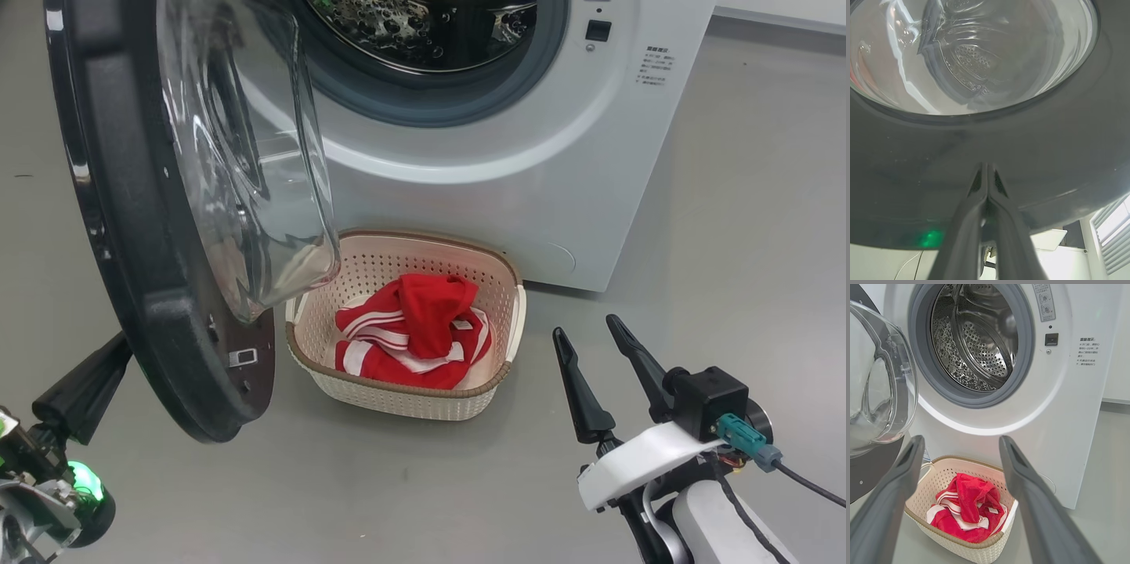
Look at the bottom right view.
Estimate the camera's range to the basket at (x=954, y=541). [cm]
About 39.1 centimetres

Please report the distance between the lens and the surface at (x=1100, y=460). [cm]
About 75.4 centimetres

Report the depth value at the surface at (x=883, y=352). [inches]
About 11.9 inches

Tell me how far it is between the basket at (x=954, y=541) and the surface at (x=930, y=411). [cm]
About 36.2 centimetres

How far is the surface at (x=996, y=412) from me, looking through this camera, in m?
About 0.496 metres

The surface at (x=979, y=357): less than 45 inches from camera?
Yes

